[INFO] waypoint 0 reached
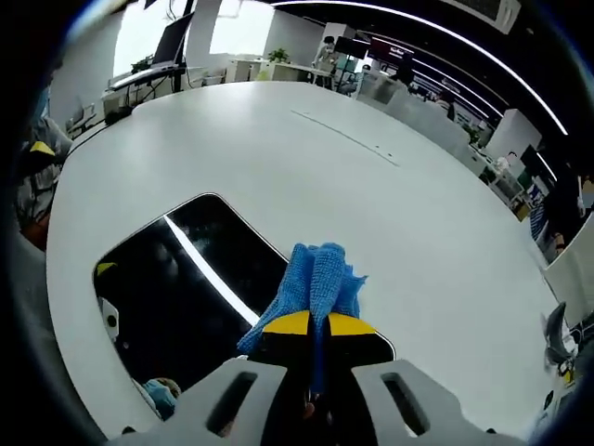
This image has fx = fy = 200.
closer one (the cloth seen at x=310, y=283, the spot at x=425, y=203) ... The cloth seen at x=310, y=283.
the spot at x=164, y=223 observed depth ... 14.2 centimeters.
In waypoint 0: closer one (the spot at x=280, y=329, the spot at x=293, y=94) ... The spot at x=280, y=329.
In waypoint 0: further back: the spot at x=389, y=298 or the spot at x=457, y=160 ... The spot at x=457, y=160.
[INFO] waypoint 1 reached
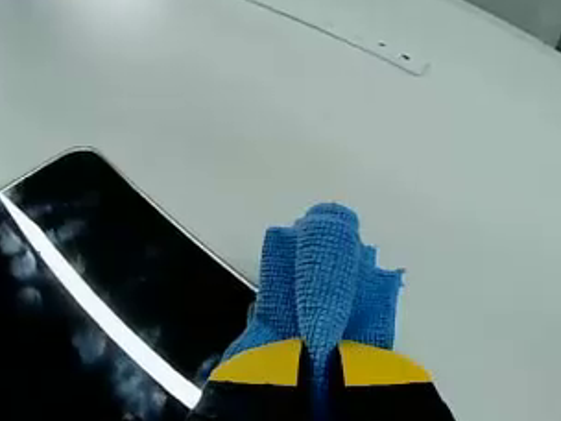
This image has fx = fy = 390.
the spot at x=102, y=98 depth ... 26.4 centimeters.
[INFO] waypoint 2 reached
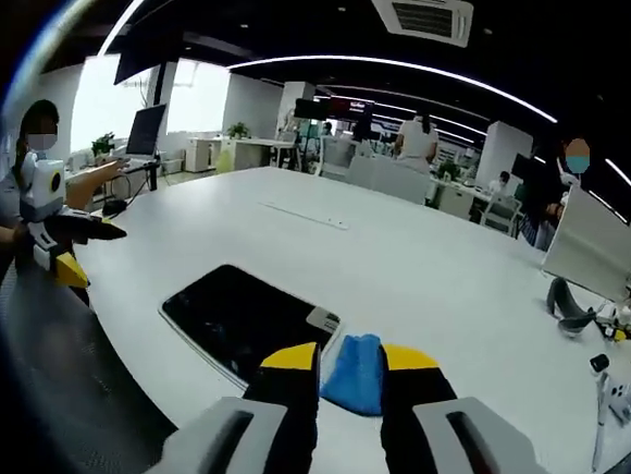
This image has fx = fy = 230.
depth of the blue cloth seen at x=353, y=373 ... 22.2 centimeters.
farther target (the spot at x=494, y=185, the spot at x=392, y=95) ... The spot at x=392, y=95.
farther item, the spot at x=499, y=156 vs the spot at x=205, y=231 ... The spot at x=499, y=156.
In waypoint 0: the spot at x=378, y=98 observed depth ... 154.5 centimeters.
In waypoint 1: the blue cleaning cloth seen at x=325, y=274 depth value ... 11.7 centimeters.
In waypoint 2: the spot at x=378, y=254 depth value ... 51.6 centimeters.
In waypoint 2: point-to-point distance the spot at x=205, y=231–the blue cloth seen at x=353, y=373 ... 44.2 centimeters.
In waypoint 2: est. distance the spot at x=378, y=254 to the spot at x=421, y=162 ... 189.4 centimeters.
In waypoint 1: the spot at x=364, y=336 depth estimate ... 11.4 centimeters.
